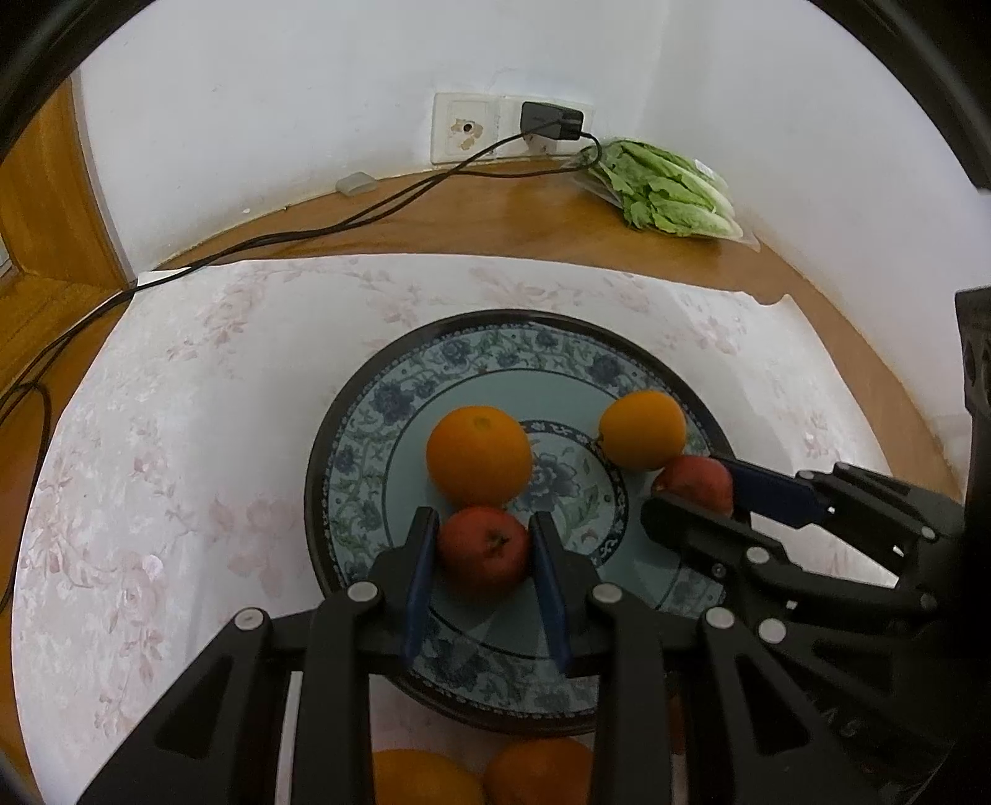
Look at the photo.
| estimated depth of the orange seen at (480, 462) (mm) | 116 |
| the plugged charger seen at (555, 121) vs the blue patterned plate seen at (483, 669) farther | plugged charger |
| camera range to the red apple seen at (483, 546) (mm) | 101 |
| width of the red apple seen at (483, 546) in scene (mm) | 26 |
